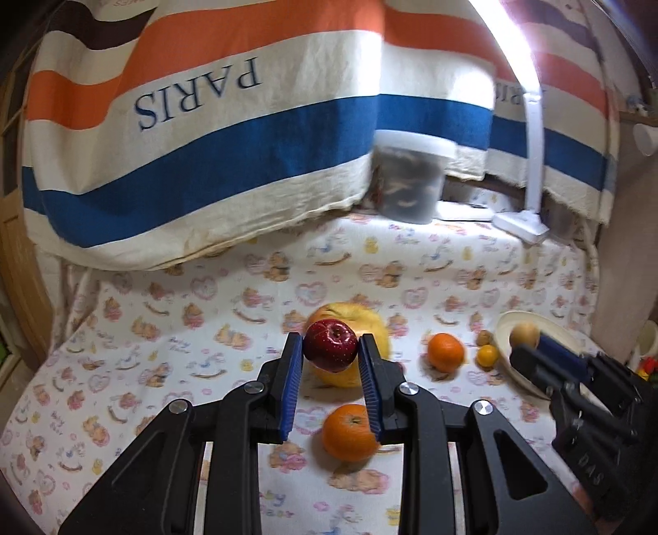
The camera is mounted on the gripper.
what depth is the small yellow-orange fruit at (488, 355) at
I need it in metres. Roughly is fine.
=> 0.26
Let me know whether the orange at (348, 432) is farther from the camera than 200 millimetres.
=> No
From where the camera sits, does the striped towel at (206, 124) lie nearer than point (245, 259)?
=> Yes
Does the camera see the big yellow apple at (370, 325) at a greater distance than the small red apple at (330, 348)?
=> Yes
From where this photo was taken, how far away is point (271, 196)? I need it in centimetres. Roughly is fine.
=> 22
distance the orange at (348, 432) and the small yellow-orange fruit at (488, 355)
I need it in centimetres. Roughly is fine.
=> 21
